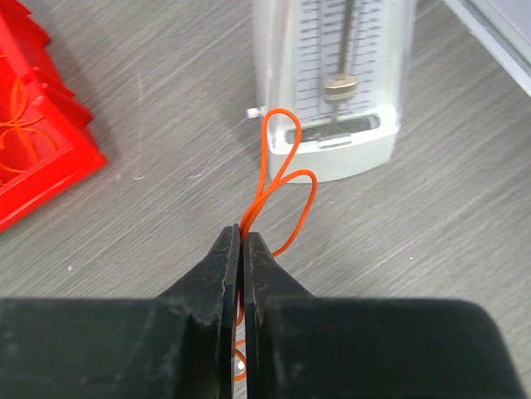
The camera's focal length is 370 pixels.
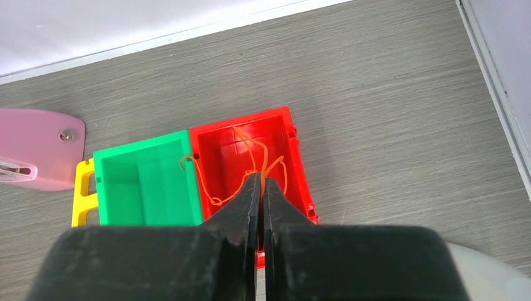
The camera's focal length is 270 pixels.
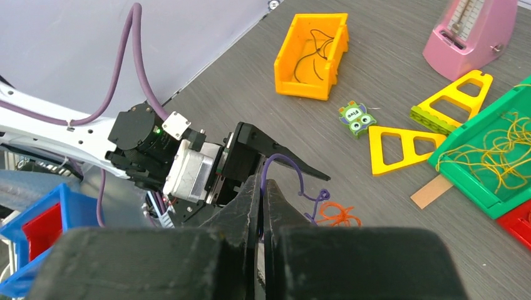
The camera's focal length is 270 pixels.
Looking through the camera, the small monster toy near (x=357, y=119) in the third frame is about 526 millimetres away.
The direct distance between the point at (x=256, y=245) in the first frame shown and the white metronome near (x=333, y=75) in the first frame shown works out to 92 millimetres.
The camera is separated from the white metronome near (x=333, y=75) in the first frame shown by 170 millimetres.
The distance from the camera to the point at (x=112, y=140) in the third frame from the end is 314 millimetres.
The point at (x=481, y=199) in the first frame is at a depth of 277 millimetres.
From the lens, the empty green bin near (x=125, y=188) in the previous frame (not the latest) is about 352 millimetres away.
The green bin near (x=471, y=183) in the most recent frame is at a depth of 396 millimetres.
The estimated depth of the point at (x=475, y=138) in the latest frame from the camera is 426 millimetres.
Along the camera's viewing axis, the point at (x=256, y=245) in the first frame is 124 millimetres out.
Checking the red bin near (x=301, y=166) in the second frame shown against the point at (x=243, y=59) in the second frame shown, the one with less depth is the red bin near (x=301, y=166) in the second frame shown.
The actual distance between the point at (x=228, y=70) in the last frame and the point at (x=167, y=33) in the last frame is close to 186 millimetres.
